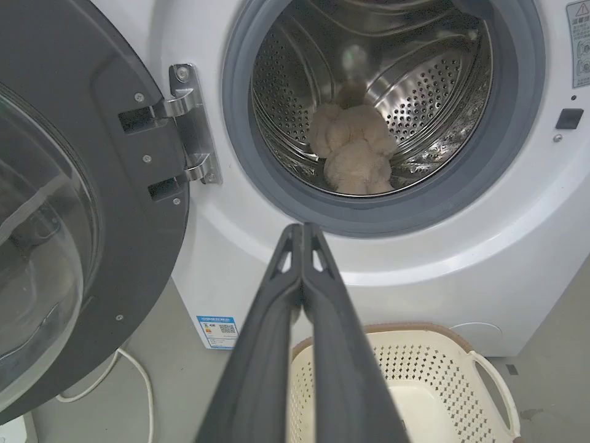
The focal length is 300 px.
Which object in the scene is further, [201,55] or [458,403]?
[458,403]

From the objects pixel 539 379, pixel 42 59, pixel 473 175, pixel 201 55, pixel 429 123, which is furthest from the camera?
pixel 429 123

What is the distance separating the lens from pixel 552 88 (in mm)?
280

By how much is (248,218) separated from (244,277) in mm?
103

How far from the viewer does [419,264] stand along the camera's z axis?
17.31 inches

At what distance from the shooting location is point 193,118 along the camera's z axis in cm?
33.7

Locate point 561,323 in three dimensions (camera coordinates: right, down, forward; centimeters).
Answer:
(58.1, 22.4, 61.6)

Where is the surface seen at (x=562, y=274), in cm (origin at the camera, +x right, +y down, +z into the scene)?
(38.0, 7.7, 40.1)

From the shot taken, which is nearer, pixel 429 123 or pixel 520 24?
pixel 520 24

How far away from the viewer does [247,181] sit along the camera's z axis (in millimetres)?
392

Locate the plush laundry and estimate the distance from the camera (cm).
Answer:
[355, 151], 58.4 cm

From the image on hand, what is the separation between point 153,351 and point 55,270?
513 millimetres

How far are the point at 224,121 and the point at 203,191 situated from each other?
100 mm

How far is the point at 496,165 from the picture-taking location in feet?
1.10

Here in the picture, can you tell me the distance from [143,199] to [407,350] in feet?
1.54

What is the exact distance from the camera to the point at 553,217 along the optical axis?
346mm

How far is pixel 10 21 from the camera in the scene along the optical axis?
0.20 metres

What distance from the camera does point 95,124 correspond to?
259 millimetres
